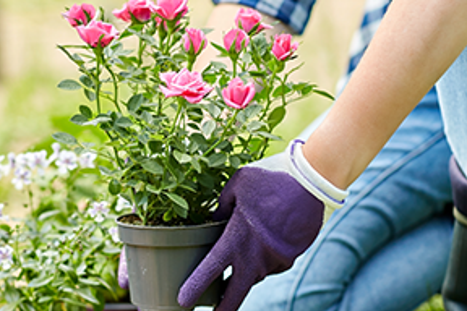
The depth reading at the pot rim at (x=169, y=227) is 88.7 cm.
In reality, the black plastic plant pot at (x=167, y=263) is 10.1 cm wide.
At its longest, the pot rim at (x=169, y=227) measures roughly 9.9 cm.
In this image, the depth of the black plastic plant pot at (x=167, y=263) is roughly 90.7 cm.
